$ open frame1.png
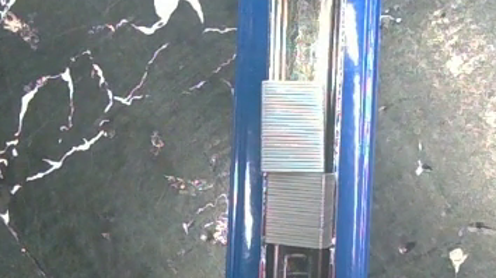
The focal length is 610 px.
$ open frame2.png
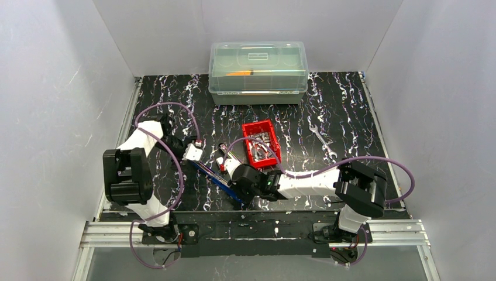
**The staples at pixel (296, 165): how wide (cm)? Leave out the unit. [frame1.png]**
1.3

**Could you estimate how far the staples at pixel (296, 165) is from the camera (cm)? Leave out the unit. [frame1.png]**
12.8

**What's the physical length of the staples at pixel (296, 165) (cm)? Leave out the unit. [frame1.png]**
1.9

